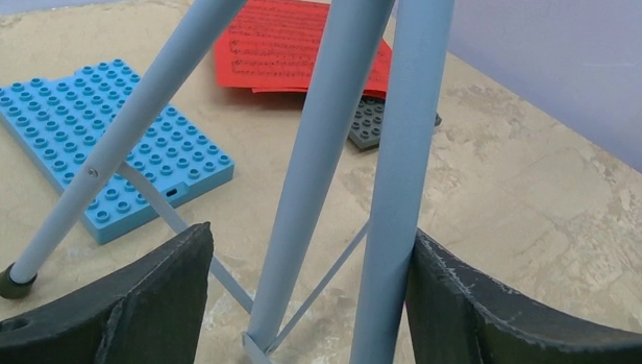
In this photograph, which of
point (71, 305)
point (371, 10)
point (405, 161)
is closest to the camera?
point (71, 305)

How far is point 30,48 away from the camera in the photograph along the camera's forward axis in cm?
48.1

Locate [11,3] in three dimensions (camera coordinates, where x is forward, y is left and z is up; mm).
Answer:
(530, 372, 215)

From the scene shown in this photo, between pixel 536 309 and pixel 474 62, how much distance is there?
0.72m

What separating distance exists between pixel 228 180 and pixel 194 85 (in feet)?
0.50

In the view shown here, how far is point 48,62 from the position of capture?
471 millimetres

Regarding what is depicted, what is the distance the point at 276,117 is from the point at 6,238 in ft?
0.89

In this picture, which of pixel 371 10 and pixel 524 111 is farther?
pixel 524 111

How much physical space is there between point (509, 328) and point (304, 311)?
27.3 cm

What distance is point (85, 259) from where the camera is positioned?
12.79 inches

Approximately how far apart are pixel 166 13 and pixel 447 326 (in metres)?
0.62

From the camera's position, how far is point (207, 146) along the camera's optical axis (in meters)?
0.41

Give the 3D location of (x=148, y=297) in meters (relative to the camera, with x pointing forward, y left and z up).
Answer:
(0.096, 0.036, -0.024)

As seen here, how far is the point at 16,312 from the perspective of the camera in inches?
11.38

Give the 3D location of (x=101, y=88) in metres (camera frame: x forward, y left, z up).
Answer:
(0.428, 0.211, 0.090)

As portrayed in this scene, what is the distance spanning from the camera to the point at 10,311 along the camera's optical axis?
0.29 m

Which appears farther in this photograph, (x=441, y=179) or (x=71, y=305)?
(x=441, y=179)

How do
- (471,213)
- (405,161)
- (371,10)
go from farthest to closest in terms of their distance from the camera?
(471,213)
(371,10)
(405,161)

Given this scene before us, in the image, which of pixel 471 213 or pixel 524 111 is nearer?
pixel 471 213

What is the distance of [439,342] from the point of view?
0.326 ft

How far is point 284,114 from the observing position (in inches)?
19.75

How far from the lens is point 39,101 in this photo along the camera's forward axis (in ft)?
1.29

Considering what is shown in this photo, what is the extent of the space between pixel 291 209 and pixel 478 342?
119mm
